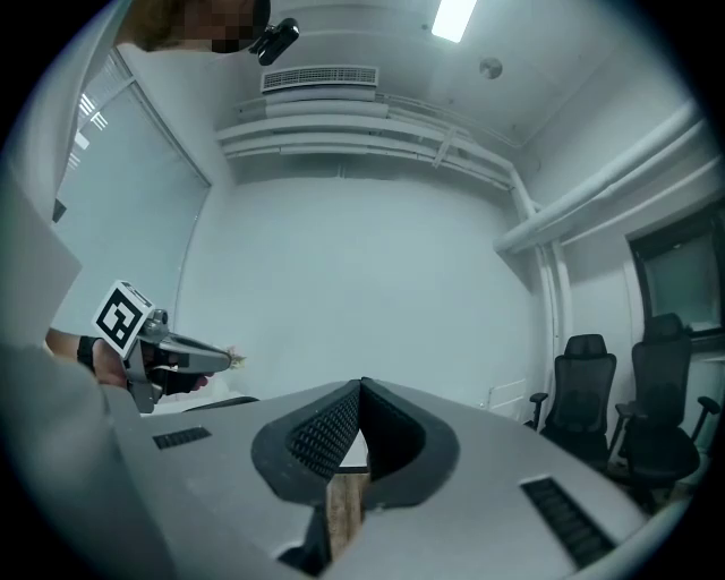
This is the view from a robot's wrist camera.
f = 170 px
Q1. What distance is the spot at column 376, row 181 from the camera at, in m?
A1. ~1.537 meters

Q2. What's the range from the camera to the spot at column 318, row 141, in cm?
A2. ~116.2 centimeters

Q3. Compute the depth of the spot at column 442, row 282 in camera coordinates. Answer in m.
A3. ~1.383 meters

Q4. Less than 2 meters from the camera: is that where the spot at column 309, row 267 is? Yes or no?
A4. Yes

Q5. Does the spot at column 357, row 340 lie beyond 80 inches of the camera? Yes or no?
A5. No

